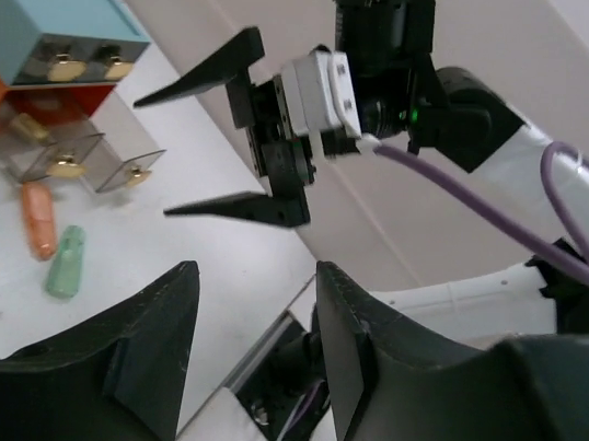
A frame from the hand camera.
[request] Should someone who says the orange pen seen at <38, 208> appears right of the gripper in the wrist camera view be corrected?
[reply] Yes.
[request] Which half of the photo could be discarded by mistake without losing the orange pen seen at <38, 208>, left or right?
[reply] Right.
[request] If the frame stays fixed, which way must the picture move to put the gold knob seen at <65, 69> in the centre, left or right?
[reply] Right.
